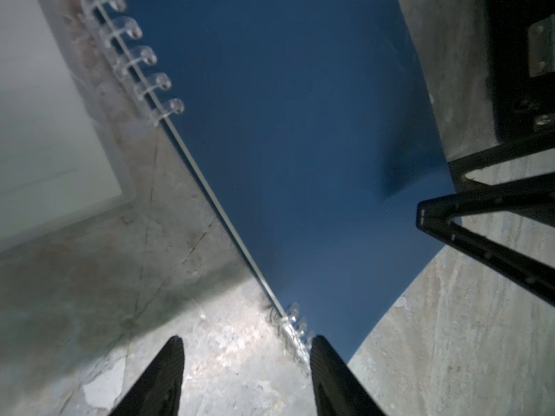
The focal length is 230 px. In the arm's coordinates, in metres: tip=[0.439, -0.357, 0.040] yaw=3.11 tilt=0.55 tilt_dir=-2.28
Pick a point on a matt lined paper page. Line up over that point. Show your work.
Matt lined paper page: pixel (13, 163)
Going straight down, the gripper lands at: (227, 312)
Gap right in the image ≈ -0.082 m
Gap up in the image ≈ 0.067 m
Image right, in the arm's axes = (cos(yaw), sin(yaw)) = (cos(3.11), sin(3.11)) = (-1.000, 0.032)
Image up, in the arm's axes = (-sin(yaw), cos(yaw)) = (-0.032, -1.000)
Move = gap right · image right + gap up · image up = -0.082 · (-1.000, 0.032) + 0.067 · (-0.032, -1.000) = (0.080, -0.070) m
Goal = tip + move = (0.439, -0.357) + (0.080, -0.070) = (0.519, -0.427) m
Length of the move = √(0.080² + (-0.070)²) = 0.106 m
Already lined up (within 0.02 m)? 0.106 ≥ 0.02, so no
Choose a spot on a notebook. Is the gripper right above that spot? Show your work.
Notebook: pixel (298, 122)
Going straight down, the gripper lands at: (227, 312)
Gap right in the image ≈ 0.037 m
Gap up in the image ≈ 0.094 m
Image right, in the arm's axes = (cos(yaw), sin(yaw)) = (cos(3.11), sin(3.11)) = (-1.000, 0.032)
Image up, in the arm's axes = (-sin(yaw), cos(yaw)) = (-0.032, -1.000)
Move = gap right · image right + gap up · image up = 0.037 · (-1.000, 0.032) + 0.094 · (-0.032, -1.000) = (-0.040, -0.093) m
Goal = tip + move = (0.439, -0.357) + (-0.040, -0.093) = (0.399, -0.450) m
Length of the move = √((-0.040)² + (-0.093)²) = 0.101 m
Lined up (within 0.02 m)? 0.101 ≥ 0.02, so no
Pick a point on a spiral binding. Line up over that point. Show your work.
Spiral binding: pixel (117, 26)
Going straight down, the gripper lands at: (227, 312)
Gap right in the image ≈ -0.047 m
Gap up in the image ≈ 0.120 m
Image right, in the arm's axes = (cos(yaw), sin(yaw)) = (cos(3.11), sin(3.11)) = (-1.000, 0.032)
Image up, in the arm's axes = (-sin(yaw), cos(yaw)) = (-0.032, -1.000)
Move = gap right · image right + gap up · image up = -0.047 · (-1.000, 0.032) + 0.120 · (-0.032, -1.000) = (0.043, -0.122) m
Goal = tip + move = (0.439, -0.357) + (0.043, -0.122) = (0.482, -0.479) m
Length of the move = √(0.043² + (-0.122)²) = 0.129 m
Already lined up (within 0.02 m)? 0.129 ≥ 0.02, so no
